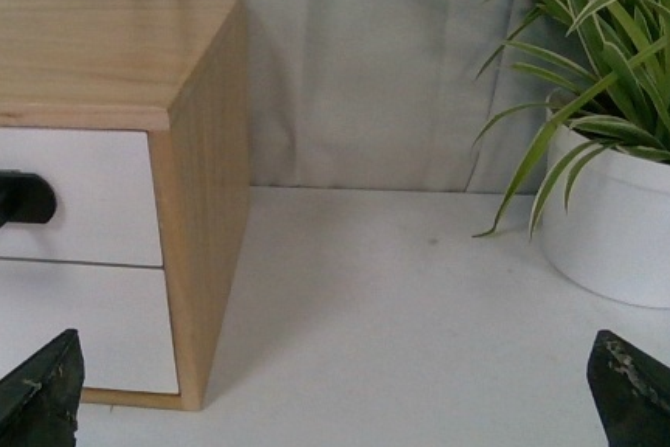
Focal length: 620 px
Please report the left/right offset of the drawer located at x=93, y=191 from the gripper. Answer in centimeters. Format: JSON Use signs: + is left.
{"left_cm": 9.8}
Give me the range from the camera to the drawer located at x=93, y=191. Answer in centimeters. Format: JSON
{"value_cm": 31.0}
